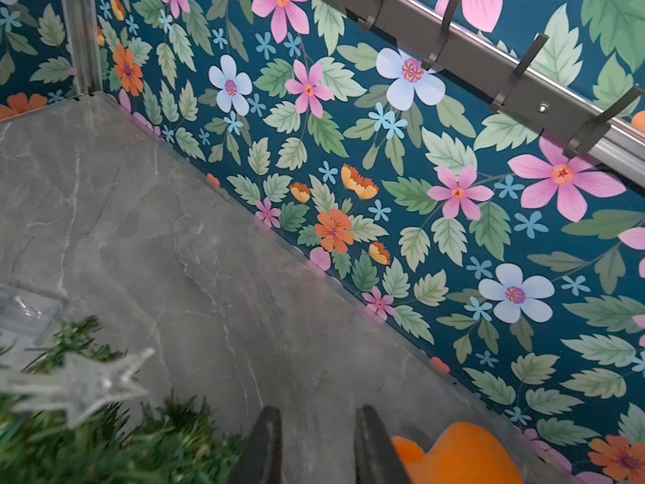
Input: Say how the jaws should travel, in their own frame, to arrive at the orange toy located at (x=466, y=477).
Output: 17.3 centimetres to the right, 33.8 centimetres down, 18.7 centimetres forward
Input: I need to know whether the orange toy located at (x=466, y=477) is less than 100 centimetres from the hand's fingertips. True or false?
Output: True
